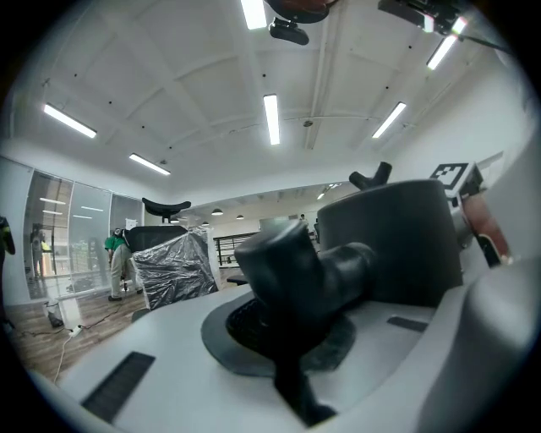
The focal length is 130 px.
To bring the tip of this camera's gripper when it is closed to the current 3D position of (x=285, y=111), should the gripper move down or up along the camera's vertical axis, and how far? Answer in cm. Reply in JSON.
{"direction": "up", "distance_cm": 245.2}

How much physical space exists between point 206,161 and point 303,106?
3.263m

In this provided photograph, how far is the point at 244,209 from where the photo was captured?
17.094ft

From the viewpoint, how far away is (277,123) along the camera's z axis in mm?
1990

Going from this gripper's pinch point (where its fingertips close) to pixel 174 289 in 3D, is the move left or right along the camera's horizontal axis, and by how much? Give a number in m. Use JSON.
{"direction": "left", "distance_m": 0.516}

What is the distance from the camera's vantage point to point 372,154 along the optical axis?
3.351 meters

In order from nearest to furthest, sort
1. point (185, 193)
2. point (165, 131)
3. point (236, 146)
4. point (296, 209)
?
point (165, 131) → point (236, 146) → point (185, 193) → point (296, 209)

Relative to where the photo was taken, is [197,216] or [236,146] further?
[197,216]

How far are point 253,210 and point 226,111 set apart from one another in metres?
3.596

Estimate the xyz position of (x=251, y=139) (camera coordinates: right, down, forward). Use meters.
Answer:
(-0.524, -2.126, 3.194)

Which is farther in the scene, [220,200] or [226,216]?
[226,216]

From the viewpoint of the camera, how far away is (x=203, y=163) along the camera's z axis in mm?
3798

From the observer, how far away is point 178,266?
61.1 centimetres

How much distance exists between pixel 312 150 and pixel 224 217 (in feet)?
13.571

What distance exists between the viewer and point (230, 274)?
9.261 ft

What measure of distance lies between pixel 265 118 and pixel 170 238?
3.183 meters

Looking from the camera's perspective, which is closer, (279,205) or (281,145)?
(281,145)

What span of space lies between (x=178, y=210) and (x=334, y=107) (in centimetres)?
348.3

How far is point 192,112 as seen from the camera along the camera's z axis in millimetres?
2079

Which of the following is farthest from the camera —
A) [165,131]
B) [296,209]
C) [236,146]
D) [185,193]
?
[296,209]

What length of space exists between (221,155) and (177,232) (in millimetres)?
3693

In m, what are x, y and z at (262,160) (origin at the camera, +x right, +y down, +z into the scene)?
(-0.242, -1.711, 3.661)

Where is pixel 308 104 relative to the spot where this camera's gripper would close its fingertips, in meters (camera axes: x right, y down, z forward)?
(0.837, -2.529, 2.095)

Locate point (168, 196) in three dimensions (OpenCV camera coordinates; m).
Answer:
(-3.678, -0.732, 3.872)

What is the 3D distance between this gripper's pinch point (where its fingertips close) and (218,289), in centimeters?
84.7

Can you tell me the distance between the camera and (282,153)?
362.1cm

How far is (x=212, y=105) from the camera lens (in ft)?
6.767
